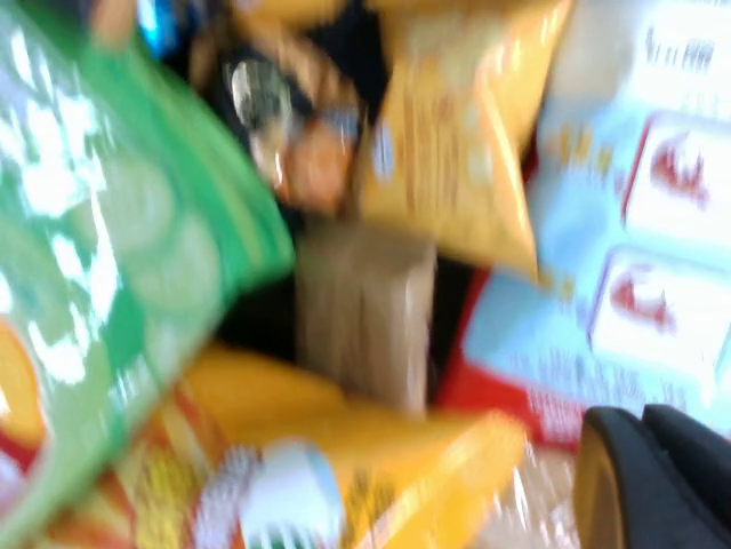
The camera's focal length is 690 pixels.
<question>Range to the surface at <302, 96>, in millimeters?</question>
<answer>Approx. 243mm</answer>
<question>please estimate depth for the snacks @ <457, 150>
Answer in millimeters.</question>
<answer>Approx. 230mm</answer>
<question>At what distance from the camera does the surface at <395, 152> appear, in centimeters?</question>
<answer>Approx. 24.3cm</answer>
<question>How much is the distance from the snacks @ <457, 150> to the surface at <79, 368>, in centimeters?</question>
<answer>Approx. 13.4cm</answer>
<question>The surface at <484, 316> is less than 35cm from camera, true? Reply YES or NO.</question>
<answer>YES</answer>
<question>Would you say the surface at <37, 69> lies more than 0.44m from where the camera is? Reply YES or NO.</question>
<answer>NO</answer>
